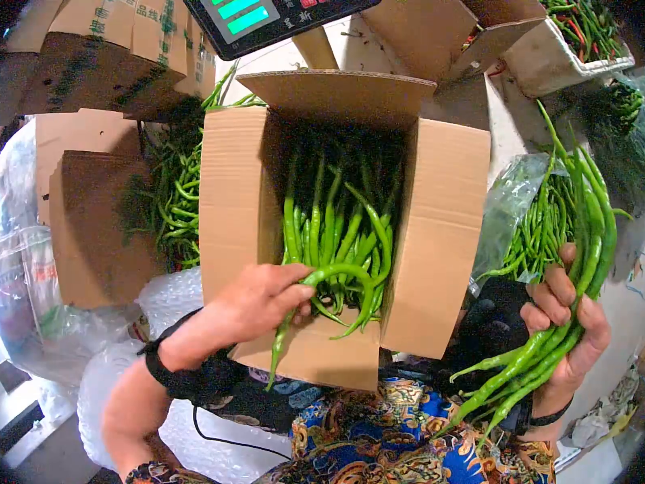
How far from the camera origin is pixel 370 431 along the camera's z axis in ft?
0.853

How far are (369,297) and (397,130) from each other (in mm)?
245

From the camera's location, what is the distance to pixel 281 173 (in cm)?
34.1

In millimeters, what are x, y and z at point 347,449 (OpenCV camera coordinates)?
(31, 249, 219)

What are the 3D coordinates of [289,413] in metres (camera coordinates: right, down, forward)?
(-0.054, 0.286, 0.339)

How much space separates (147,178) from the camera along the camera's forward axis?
50.9 cm

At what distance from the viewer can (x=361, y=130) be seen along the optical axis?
336mm

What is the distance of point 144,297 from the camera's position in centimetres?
51.2

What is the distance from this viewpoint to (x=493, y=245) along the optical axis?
0.412 meters

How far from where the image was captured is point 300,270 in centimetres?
26.3

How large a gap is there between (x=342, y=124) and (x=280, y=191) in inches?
5.41

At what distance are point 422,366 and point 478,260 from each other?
9.21 inches

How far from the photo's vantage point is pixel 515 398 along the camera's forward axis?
0.135 meters

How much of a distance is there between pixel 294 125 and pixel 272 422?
48.2 centimetres

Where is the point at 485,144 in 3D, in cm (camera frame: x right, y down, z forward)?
(17.9, -10.8, 21.3)

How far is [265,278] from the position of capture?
0.228 metres
